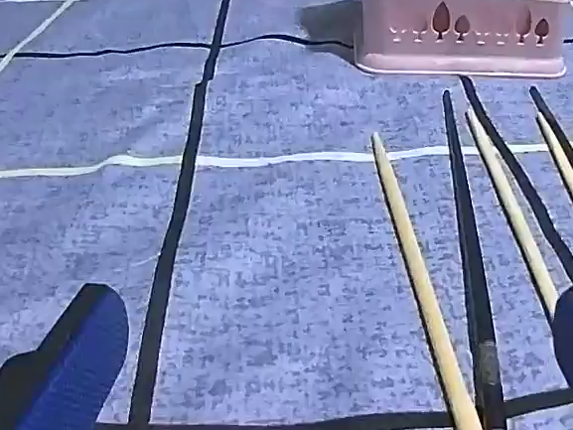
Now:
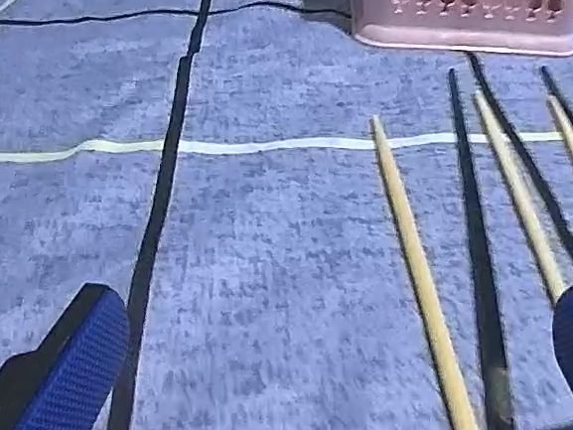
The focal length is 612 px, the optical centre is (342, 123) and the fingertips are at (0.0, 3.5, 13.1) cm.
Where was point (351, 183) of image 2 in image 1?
[353, 189]
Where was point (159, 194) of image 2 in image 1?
[178, 200]
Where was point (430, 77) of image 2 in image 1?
[426, 99]
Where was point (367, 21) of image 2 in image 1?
[368, 50]
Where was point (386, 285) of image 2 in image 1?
[385, 274]
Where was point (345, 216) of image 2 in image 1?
[347, 218]
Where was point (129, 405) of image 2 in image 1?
[152, 376]
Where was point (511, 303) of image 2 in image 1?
[499, 289]
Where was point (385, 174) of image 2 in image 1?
[384, 182]
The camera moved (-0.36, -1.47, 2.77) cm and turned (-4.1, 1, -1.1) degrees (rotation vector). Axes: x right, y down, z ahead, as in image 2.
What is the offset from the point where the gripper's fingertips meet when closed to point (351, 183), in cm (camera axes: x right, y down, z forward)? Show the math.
Match in image 1: (353, 189)
Lens distortion: small
Corrected for the turn = (353, 189) rotated by (4.1, -1, 1.1) degrees = (341, 145)
Disparity in y = 145 - 183 = -38 px
Pixels from centre = 145 - 123 = 22 px
Depth = (focal length · move down - pixels from centre · move ahead) / disparity = (612 · (-1.47) - 22 · 2.77) / (-38) = (-899.64 - 60.94) / (-38) = -960.58 / (-38) = 25.3 cm
Right of the camera = (x - centre x) · depth / focal length = (351 - 342) · 25.3 / 612 = 0.4 cm
Down from the camera = (y - centre y) · depth / focal length = (183 - 123) · 25.3 / 612 = 2.5 cm
Offset = (right, down, depth) - fingertips = (0.4, 2.5, 25.3) - (0.0, 3.5, 13.1) = (0.4, -1.0, 12.2) cm
Between the fingers? no
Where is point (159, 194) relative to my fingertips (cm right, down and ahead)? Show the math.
Match in image 1: (178, 200)
Lens distortion: small
Corrected for the turn = (178, 200) rotated by (4.1, -1, 1.1) degrees = (167, 153)
Disparity in y = 153 - 194 = -41 px
Pixels from centre = 153 - 123 = 30 px
Depth = (focal length · move down - pixels from centre · move ahead) / disparity = (612 · (-1.47) - 30 · 2.77) / (-41) = (-899.64 - 83.1) / (-41) = -982.74 / (-41) = 24.0 cm
Right of the camera ≈ -7.5 cm
Down from the camera ≈ 2.9 cm
Offset = (right, down, depth) - fingertips = (-7.5, 2.9, 24.0) - (0.0, 3.5, 13.1) = (-7.5, -0.6, 10.9) cm
Between the fingers? no
